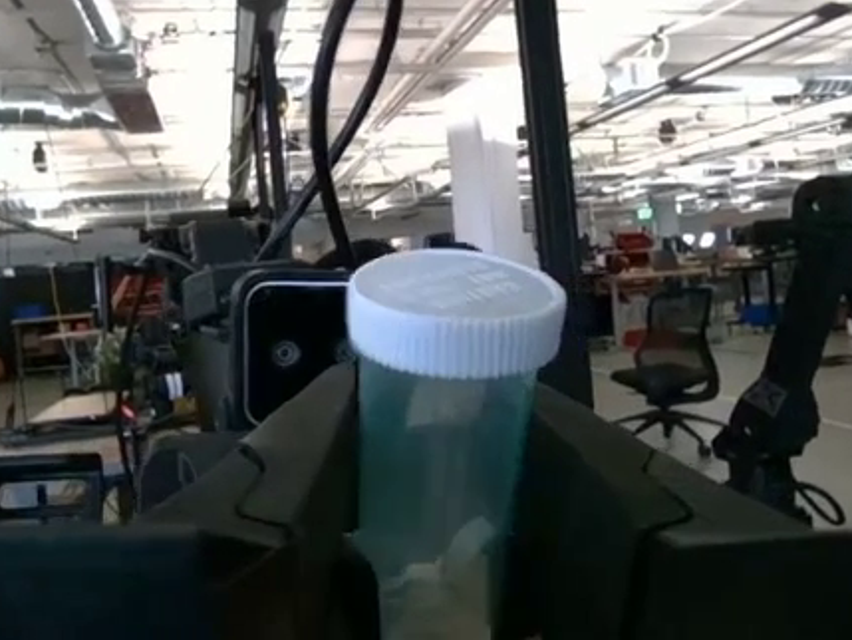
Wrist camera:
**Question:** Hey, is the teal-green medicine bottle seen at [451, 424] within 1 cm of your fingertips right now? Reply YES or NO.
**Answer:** NO

